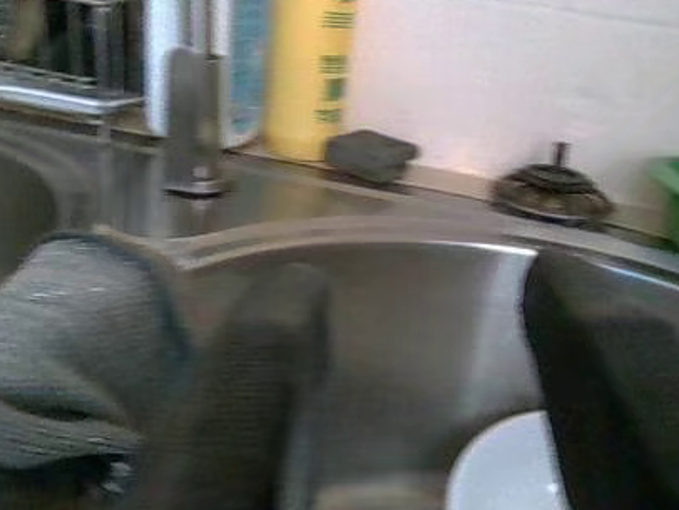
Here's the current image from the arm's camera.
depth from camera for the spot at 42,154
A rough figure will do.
approx. 16 in
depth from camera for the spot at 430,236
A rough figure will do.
approx. 15 in
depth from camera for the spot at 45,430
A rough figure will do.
approx. 8 in
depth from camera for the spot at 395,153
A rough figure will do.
approx. 17 in
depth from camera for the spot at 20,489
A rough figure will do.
approx. 8 in
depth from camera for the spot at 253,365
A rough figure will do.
approx. 3 in
